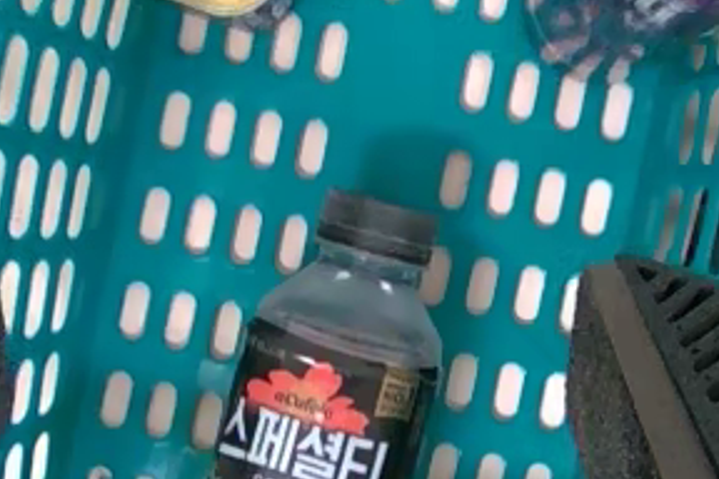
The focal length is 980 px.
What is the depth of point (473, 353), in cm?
36.8
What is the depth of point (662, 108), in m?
0.35
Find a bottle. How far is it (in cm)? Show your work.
Pixel: (323, 415)
Edges: (222, 422), (409, 476)
Size in the image = √((409 − 222)² + (476 − 422)²) = 195 px
Actual size ≈ 6.2 cm
Distance = focal length × actual size / size in the image = 980 × 6.2 / 195 = 31.2 cm
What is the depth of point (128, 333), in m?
0.37
